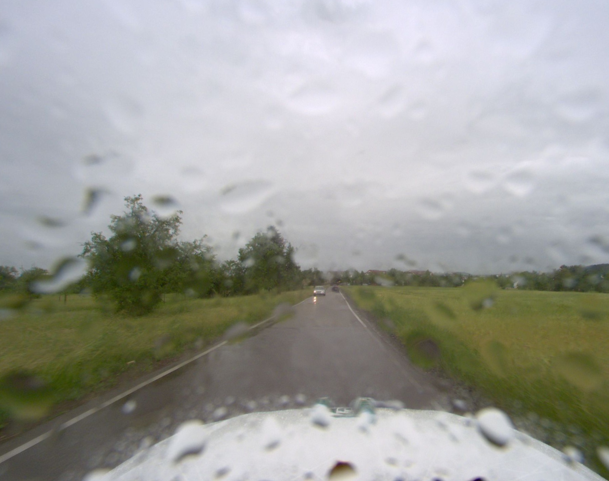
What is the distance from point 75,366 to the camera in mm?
5377

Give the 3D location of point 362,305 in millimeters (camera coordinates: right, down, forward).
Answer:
(4304, 4691, 23705)

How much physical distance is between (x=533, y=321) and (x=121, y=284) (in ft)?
55.1

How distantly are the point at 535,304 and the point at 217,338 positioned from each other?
18346mm

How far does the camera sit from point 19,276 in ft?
171

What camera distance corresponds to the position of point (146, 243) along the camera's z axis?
15.8m

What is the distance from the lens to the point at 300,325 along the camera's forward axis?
12.9 meters

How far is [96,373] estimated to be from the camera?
5900 mm

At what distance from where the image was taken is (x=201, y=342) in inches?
369

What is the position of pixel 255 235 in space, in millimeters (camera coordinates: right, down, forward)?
(-7010, -517, 50551)

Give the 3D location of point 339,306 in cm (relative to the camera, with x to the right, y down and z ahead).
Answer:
(248, 462, 2289)

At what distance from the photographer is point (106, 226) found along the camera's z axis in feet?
48.5

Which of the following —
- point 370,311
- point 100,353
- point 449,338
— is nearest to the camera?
point 100,353

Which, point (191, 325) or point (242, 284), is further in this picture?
point (242, 284)

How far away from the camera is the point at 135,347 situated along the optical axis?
735cm

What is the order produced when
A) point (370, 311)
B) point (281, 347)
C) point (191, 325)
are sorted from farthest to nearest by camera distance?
point (370, 311)
point (191, 325)
point (281, 347)

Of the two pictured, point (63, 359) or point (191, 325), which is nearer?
point (63, 359)

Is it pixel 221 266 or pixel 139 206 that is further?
pixel 221 266

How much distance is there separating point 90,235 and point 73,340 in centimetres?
879

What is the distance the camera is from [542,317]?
428 inches

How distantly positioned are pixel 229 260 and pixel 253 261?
879 cm

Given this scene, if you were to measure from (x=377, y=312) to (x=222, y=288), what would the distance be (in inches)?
1857

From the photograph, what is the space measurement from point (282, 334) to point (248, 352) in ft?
9.09
